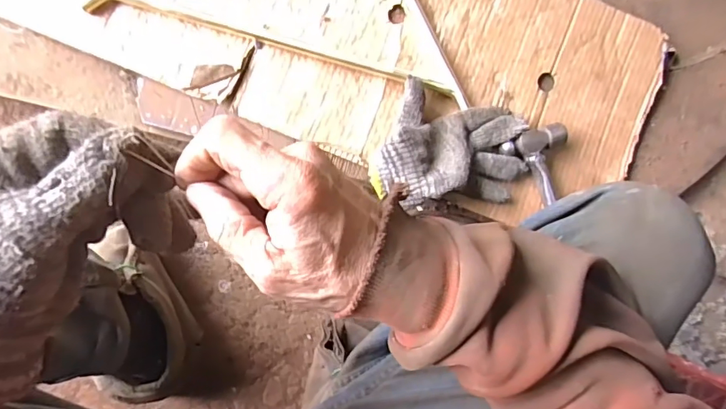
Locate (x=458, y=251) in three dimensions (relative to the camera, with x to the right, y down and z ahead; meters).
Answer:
(0.053, 0.026, 0.269)

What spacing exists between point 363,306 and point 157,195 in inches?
4.77

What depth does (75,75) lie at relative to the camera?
555 mm

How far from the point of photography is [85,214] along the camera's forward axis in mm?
224

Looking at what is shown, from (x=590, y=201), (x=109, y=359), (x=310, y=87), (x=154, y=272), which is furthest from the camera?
(x=310, y=87)

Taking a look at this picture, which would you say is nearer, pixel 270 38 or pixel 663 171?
pixel 270 38

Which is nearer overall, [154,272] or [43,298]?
[43,298]

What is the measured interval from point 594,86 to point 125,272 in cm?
59.1

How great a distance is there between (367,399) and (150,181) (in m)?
0.245

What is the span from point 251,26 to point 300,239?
42.7 centimetres

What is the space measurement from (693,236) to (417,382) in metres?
0.217

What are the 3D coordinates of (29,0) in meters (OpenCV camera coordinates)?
(-0.371, -0.226, 0.542)

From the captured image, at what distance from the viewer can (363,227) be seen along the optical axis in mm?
240

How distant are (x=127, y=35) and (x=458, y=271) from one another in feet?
1.609

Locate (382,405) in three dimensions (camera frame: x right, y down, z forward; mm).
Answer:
(15, 156, 379)

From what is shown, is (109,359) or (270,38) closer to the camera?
(109,359)

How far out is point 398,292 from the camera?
0.794 feet

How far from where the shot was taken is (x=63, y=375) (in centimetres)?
43.0

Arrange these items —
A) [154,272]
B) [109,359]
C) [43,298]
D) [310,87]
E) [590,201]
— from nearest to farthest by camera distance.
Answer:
[43,298] < [590,201] < [109,359] < [154,272] < [310,87]

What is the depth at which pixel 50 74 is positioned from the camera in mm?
551

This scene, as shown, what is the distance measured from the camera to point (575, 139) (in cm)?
62.0

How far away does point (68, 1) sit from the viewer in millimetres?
543

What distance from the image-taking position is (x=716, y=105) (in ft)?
2.061
